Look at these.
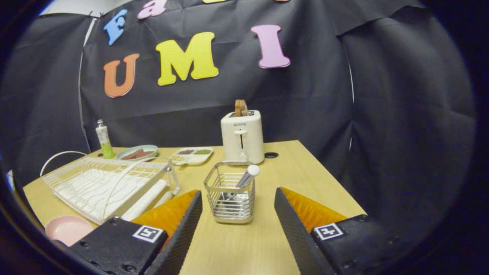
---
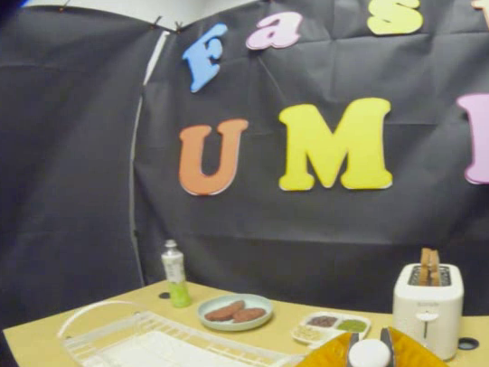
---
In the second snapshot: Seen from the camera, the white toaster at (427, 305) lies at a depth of 360 mm.
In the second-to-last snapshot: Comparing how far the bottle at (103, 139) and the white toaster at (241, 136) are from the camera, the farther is the bottle.
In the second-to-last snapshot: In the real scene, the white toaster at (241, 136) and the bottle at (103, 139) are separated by 678 mm, point to point.
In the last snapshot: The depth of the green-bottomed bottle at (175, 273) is 798 mm.
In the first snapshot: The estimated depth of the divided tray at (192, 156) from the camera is 590 mm.
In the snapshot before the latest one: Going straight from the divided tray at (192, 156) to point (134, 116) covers 544 mm.
